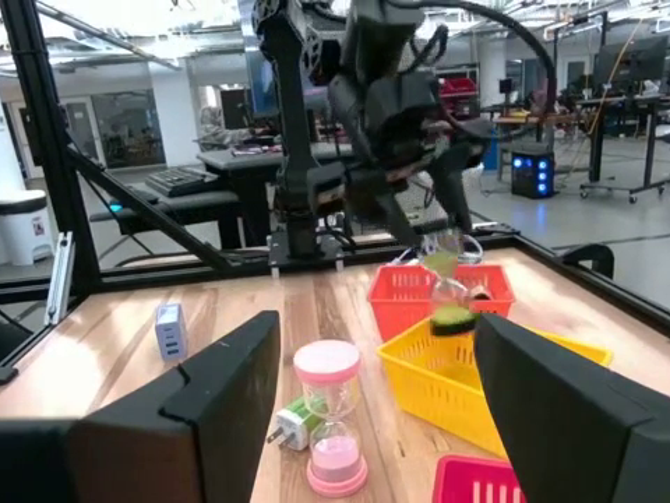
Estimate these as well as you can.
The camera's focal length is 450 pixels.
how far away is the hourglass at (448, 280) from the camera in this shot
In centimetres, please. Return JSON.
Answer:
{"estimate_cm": 39.9}
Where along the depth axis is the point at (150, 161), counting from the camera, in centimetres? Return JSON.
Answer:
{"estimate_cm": 411.5}
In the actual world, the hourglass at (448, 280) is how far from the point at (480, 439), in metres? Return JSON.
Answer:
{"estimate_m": 0.131}
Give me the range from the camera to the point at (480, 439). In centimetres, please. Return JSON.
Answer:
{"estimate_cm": 33.8}
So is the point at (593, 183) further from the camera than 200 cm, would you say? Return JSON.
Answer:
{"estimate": true}
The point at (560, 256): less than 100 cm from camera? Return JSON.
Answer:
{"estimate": true}
